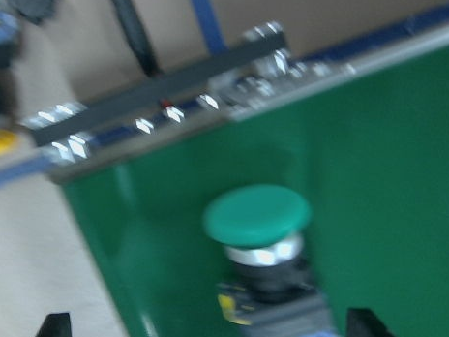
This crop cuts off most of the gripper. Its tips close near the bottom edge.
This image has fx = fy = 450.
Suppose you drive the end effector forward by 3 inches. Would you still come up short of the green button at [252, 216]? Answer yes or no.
No.
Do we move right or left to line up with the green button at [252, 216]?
The green button at [252, 216]? right.
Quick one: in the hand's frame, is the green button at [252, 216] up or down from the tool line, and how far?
Move 1.2 inches up.
